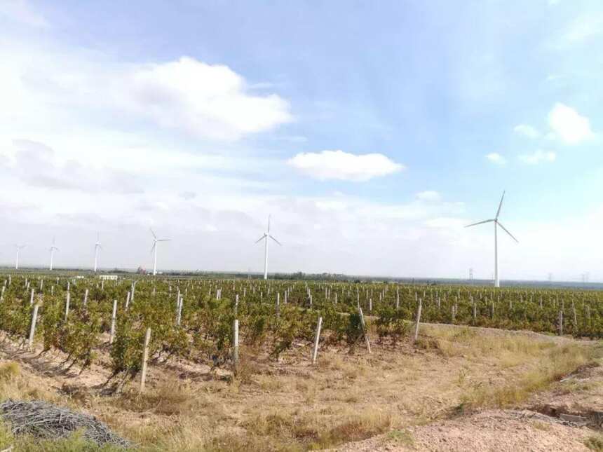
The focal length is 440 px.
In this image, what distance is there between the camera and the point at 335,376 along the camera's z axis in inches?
522

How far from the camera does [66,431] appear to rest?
630 cm

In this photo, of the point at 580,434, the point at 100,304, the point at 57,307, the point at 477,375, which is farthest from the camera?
the point at 100,304

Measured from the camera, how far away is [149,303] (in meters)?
21.6

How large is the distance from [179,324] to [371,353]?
7.50m

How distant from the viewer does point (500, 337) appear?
2039 cm

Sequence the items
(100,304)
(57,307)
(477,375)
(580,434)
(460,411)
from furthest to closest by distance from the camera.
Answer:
(100,304)
(57,307)
(477,375)
(460,411)
(580,434)

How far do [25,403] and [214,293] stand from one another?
1175 inches

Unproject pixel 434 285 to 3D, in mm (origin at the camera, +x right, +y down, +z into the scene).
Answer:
(20854, 9354, 68875)

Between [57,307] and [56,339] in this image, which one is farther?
[57,307]

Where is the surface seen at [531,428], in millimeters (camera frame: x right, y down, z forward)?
(3892, 3434, 7438)

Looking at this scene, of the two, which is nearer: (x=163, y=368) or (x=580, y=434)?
(x=580, y=434)

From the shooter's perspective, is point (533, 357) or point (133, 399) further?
point (533, 357)

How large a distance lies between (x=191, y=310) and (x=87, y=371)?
20.6 feet

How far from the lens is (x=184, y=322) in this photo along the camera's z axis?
17656mm

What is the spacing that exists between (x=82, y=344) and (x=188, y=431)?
600 centimetres

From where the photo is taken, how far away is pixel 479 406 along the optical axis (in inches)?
388

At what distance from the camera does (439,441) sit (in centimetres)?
686

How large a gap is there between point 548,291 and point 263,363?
168 feet

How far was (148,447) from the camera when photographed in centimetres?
624

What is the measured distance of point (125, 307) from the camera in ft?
79.6

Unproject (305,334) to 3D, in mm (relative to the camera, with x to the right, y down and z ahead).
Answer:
(146, 4121, 16641)

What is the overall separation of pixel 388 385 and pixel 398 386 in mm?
270
